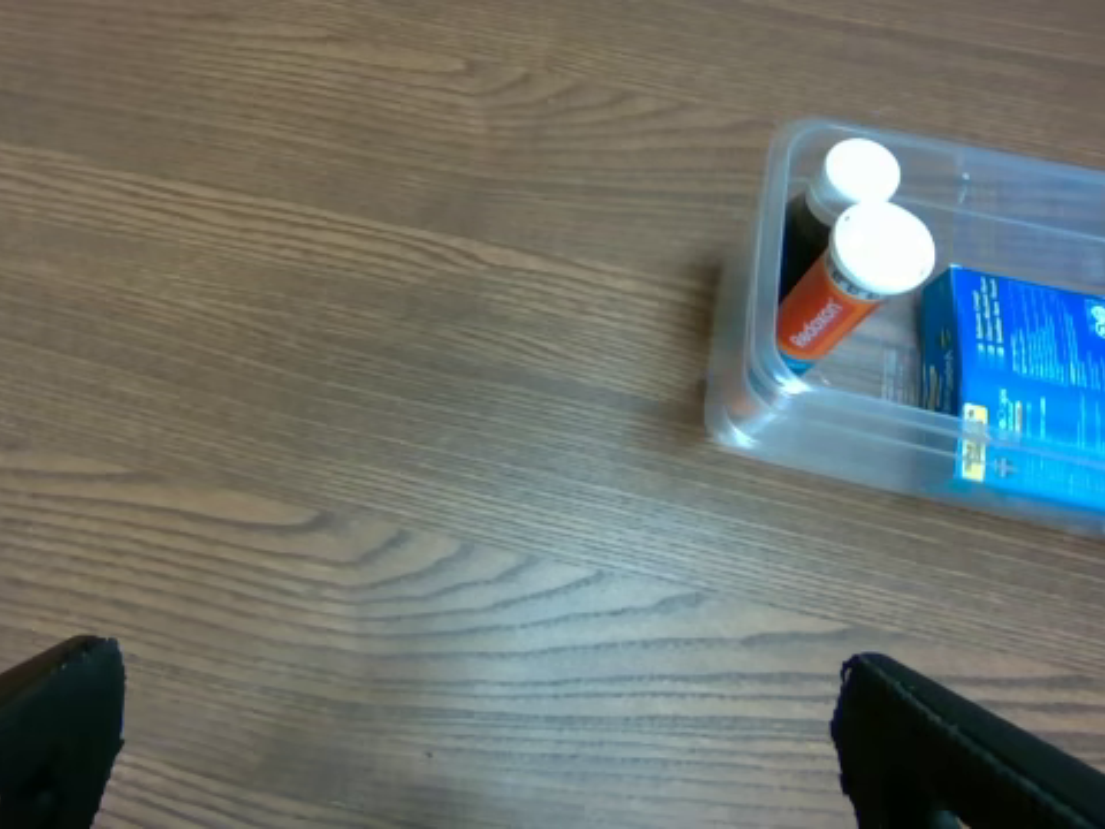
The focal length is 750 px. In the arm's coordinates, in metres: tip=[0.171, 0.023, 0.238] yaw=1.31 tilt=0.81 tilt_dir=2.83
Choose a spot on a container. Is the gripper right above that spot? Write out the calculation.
Container: pixel (1090, 231)
Spot straight below the gripper: (442, 686)
Offset right in the picture ~ 0.288 m
Offset up in the picture ~ 0.195 m
Picture right, in the arm's axes = (cos(yaw), sin(yaw)) = (cos(1.31), sin(1.31)) = (0.258, 0.966)
Picture up, in the arm's axes = (-sin(yaw), cos(yaw)) = (-0.966, 0.258)
Move = offset right * picture right + offset up * picture up = 0.288 * (0.258, 0.966) + 0.195 * (-0.966, 0.258) = (-0.114, 0.329) m
New position = tip + move = (0.171, 0.023) + (-0.114, 0.329) = (0.057, 0.352) m
Distance to move = sqrt((-0.114)**2 + 0.329**2) = 0.348 m
Lined up (within 0.02 m)? 0.348 >= 0.02, so no
